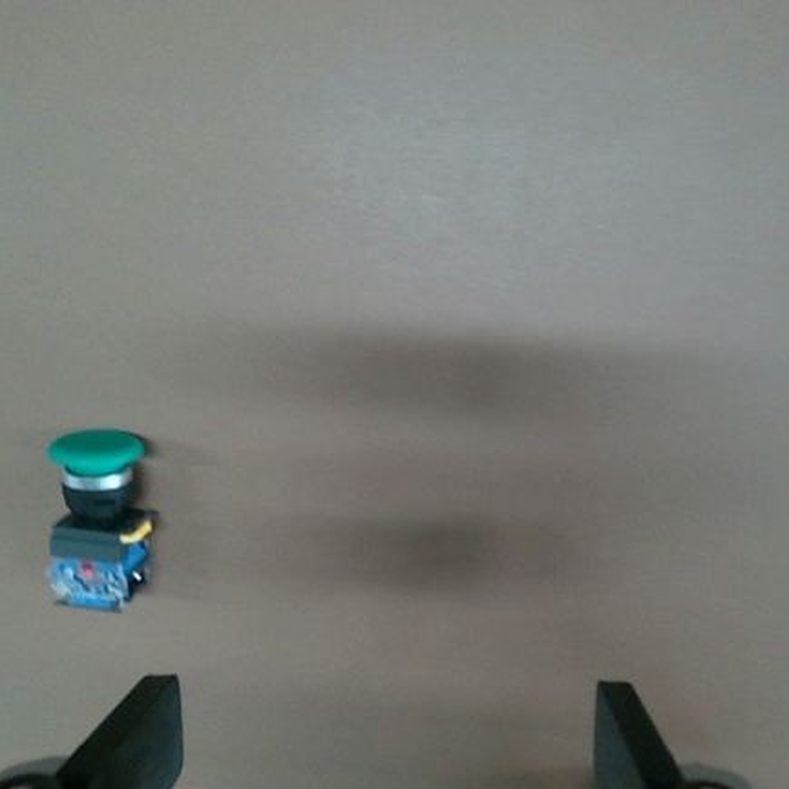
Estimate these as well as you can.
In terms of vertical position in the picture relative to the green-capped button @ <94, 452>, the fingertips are further down.
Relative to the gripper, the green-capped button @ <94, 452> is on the left.
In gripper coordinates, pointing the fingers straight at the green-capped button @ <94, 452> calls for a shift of 138 mm left and 39 mm up.
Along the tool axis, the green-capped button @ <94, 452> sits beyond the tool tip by 146 mm.
